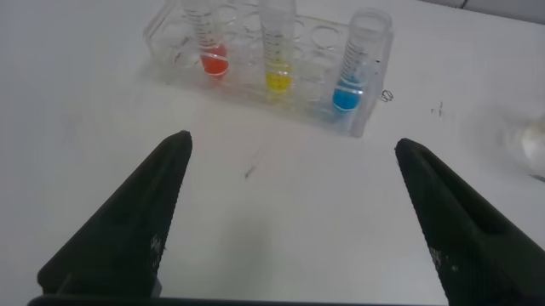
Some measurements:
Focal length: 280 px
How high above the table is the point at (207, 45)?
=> Its height is 2.0 inches.
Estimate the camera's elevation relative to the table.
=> The camera is at 10.4 inches.
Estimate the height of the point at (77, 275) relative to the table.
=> Its height is 7.8 inches.
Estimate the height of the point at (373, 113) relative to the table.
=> Its height is 0.0 inches.
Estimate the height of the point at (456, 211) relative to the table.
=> Its height is 7.3 inches.
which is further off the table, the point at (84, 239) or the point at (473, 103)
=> It's the point at (84, 239).
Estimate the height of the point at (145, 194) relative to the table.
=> It's 7.3 inches up.
